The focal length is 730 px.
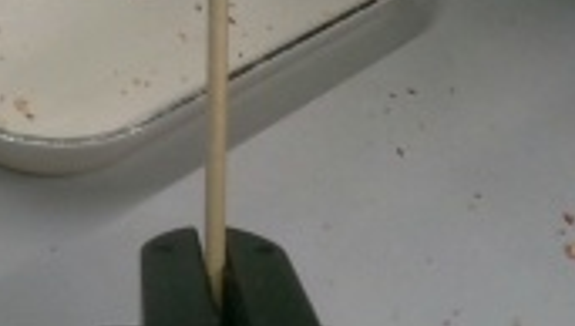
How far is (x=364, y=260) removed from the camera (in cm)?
16.0

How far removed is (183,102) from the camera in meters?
0.15

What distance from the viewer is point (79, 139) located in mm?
131

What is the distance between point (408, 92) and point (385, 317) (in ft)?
0.22

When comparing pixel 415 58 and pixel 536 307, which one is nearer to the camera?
pixel 536 307

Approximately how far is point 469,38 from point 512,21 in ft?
0.06

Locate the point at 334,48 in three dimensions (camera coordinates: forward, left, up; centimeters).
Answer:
(20.1, -1.1, 2.9)

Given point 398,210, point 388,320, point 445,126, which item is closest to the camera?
point 388,320

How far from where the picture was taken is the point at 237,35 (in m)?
0.19

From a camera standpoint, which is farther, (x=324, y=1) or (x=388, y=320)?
(x=324, y=1)

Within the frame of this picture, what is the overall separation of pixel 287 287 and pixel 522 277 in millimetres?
100

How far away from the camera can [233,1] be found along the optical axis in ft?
0.64

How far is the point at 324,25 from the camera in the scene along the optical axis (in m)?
0.17

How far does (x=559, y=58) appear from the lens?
0.23m

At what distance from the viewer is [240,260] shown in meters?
0.09

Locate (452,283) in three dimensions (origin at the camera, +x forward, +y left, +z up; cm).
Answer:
(16.3, -3.4, -2.6)

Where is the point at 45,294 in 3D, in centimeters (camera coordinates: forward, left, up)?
(13.0, 4.5, -2.4)

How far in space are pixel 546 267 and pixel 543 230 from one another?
0.41 inches

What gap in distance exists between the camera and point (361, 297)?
15.4cm

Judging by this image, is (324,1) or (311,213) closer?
(311,213)

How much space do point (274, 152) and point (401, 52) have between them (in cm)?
5.6

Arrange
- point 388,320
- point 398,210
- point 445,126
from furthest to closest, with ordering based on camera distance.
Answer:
point 445,126 → point 398,210 → point 388,320

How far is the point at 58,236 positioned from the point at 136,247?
0.02m
